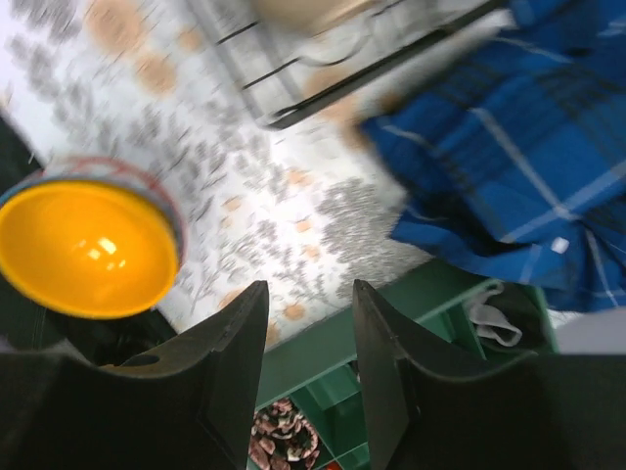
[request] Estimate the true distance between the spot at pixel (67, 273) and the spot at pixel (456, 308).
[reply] 34.0 centimeters
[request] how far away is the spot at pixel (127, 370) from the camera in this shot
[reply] 6.1 centimeters
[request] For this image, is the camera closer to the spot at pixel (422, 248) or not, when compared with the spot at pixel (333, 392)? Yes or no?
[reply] Yes
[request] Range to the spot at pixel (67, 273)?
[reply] 28.0 centimeters
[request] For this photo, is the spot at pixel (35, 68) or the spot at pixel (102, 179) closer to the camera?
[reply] The spot at pixel (102, 179)
